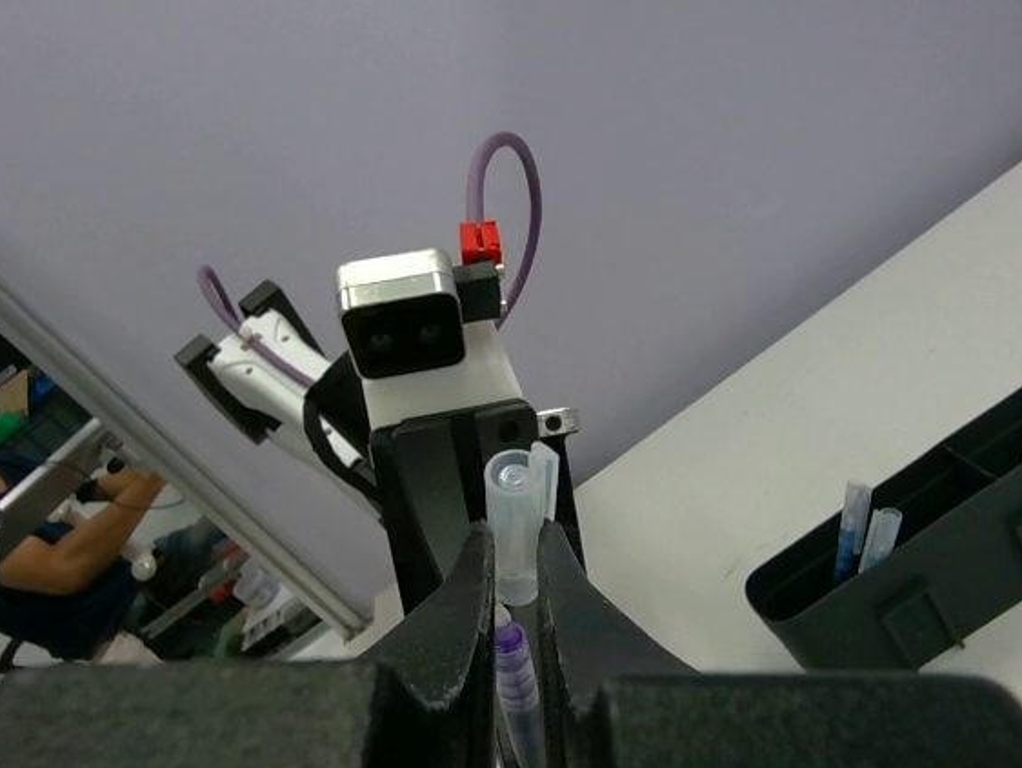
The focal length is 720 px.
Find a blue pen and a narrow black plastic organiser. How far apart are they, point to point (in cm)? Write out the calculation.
Blue pen: pixel (851, 532), depth ≈ 43.4 cm
Narrow black plastic organiser: pixel (997, 523), depth ≈ 40.7 cm
Offset across the image ≈ 7.3 cm
Depth offset = 43.4 - 40.7 = 2.7 cm
Straight-line distance = √(offset across the image² + depth offset²) = √(7.3² + 2.7²) = 7.8 cm
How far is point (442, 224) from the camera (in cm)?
74.8
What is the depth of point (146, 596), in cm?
151.4
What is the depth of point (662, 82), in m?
0.732
